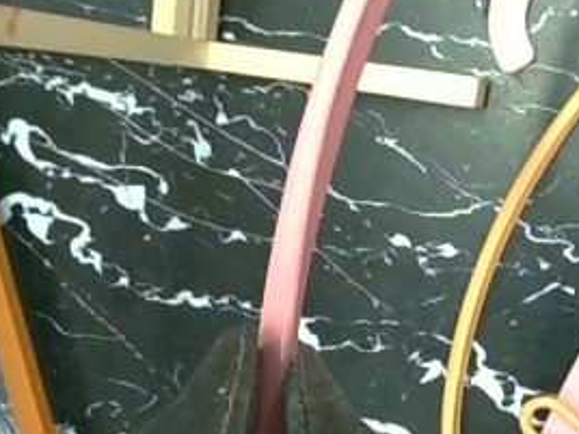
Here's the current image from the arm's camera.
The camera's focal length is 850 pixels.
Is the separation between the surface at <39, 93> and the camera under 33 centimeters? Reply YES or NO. NO
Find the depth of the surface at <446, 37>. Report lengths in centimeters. 37.4 centimeters
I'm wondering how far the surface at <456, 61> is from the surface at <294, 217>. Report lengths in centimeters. 25.9 centimeters
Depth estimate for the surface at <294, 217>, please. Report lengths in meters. 0.134 meters
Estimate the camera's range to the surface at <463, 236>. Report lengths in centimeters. 38.1 centimeters
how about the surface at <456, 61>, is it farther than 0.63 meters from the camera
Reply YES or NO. NO
